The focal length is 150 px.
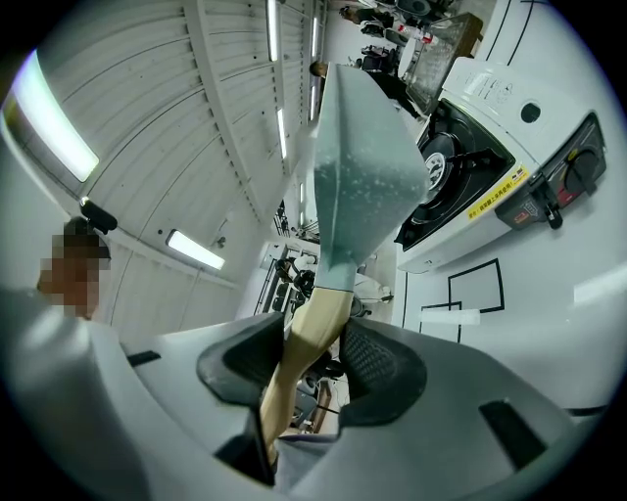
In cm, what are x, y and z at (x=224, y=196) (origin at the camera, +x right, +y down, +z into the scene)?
(-165.6, -93.4, 245.2)

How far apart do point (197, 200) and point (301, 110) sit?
4.898 metres

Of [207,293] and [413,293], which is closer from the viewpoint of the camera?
[413,293]

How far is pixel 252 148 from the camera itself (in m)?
2.715

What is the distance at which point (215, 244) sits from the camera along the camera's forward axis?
234.7cm

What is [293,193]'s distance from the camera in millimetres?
5237

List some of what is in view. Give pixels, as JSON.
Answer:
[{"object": "handle", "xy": [306, 338]}, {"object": "stove", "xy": [480, 167]}, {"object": "pan", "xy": [362, 177]}]

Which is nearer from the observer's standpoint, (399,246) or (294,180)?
(399,246)

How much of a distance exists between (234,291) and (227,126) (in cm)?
354.1

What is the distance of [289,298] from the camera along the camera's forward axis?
3207 mm

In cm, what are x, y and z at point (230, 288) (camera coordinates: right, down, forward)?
(-207.9, 106.6, 336.8)

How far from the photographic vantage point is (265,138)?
3005 mm

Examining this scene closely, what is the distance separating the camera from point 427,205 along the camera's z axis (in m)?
0.205

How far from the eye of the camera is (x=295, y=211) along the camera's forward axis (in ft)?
18.086

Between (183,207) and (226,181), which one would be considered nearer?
(183,207)

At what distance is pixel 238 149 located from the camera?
2.078m

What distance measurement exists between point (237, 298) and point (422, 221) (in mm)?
4104

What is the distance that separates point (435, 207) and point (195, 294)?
319.0 cm
